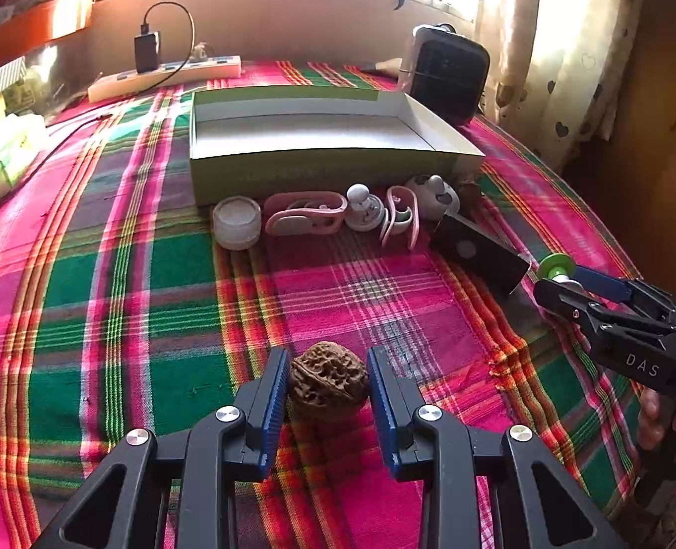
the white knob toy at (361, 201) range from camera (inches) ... 6.7
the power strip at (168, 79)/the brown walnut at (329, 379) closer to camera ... brown walnut
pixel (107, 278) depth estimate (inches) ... 5.3
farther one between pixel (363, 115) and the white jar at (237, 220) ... pixel (363, 115)
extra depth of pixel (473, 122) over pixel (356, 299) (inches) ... 10.8
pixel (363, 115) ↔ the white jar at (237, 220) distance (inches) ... 9.5
